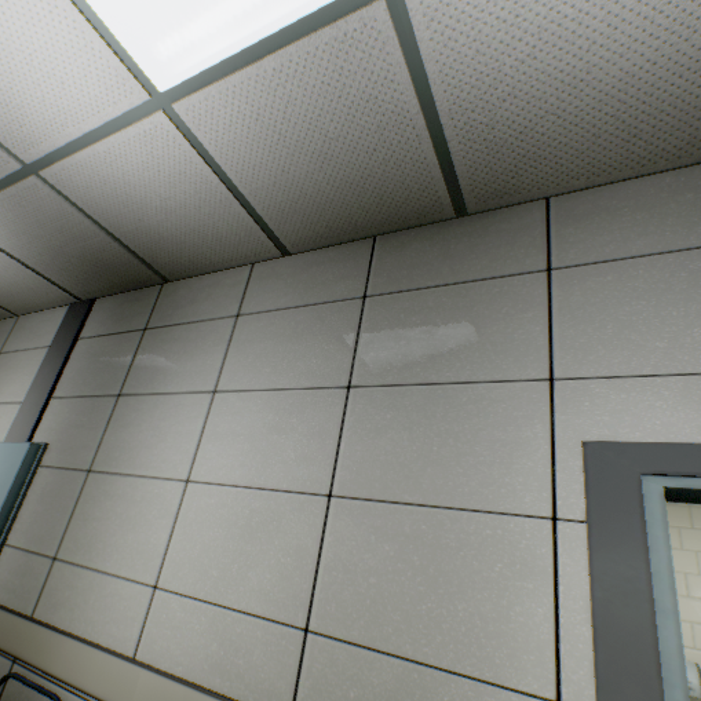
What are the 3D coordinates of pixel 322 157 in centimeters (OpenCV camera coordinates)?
(-13, -83, 198)

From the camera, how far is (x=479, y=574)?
1.40 metres

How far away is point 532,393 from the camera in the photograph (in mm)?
1627

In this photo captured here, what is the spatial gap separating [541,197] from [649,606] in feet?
5.18

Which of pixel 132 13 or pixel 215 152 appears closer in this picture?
pixel 132 13

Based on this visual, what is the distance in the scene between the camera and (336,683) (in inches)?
55.4

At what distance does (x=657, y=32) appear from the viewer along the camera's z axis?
1440mm

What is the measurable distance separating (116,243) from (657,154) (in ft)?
9.14

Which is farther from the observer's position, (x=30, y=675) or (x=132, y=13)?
(x=30, y=675)

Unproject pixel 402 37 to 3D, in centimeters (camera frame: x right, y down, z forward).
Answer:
(17, -103, 155)

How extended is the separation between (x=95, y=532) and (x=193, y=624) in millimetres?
877

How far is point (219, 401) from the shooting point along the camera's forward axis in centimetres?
229

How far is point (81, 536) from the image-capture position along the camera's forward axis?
224 centimetres

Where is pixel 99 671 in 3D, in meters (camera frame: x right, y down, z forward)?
(-1.08, 1.38, 1.75)

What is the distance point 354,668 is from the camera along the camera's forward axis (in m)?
1.41

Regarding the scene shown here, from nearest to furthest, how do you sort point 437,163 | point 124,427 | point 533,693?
point 533,693 → point 437,163 → point 124,427

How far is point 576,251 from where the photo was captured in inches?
72.4

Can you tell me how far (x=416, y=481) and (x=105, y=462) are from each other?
1.87 m

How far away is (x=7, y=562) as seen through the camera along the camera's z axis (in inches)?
94.4

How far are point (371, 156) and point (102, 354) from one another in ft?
7.49

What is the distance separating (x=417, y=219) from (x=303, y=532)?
60.7 inches

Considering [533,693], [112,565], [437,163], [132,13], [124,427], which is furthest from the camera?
[124,427]
